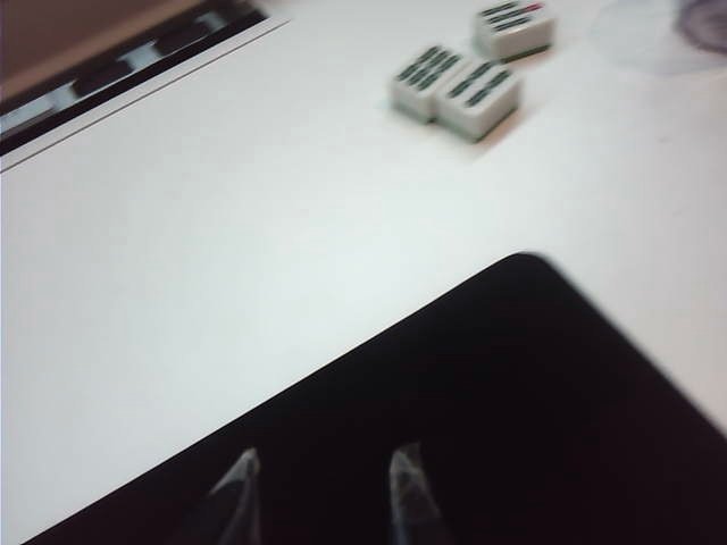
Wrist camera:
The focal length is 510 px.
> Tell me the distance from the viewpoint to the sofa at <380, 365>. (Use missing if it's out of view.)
missing
